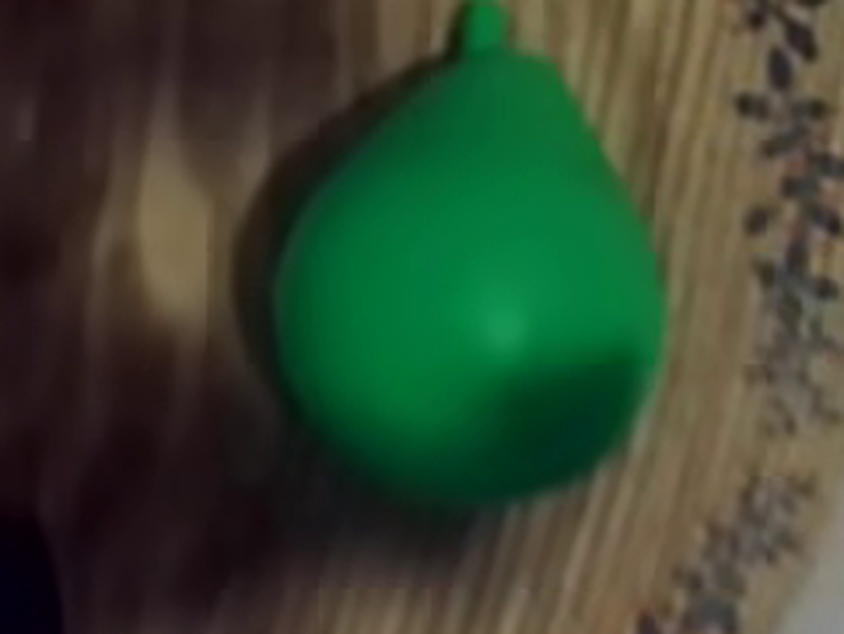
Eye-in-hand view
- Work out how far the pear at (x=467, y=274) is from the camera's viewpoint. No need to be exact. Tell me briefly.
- Close to 216 mm.
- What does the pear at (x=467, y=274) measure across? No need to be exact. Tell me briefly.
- Around 66 mm across.
